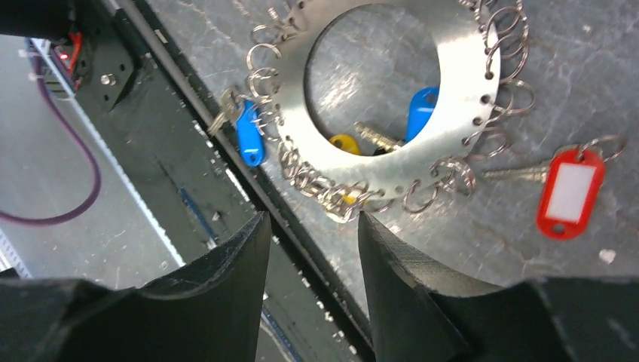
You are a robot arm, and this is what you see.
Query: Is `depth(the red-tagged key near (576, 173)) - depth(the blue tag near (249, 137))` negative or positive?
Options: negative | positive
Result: negative
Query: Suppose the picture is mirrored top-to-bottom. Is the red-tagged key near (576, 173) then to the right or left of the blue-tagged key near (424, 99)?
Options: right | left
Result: right
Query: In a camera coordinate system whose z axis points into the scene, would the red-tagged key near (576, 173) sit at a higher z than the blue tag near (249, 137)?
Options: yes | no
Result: no
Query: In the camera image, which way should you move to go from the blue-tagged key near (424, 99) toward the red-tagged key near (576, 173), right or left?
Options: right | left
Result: right
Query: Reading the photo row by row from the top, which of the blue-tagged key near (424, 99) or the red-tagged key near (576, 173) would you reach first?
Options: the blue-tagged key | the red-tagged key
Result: the blue-tagged key
